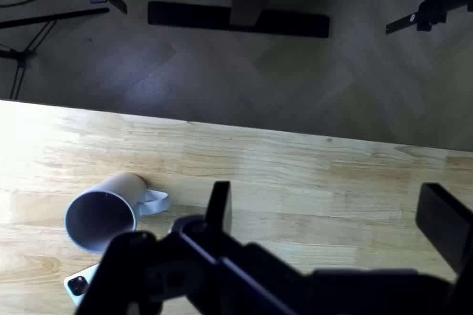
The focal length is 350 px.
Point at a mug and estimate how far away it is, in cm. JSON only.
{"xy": [107, 211], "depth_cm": 54.1}
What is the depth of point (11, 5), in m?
1.105
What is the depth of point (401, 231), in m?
0.625
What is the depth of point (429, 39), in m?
1.317
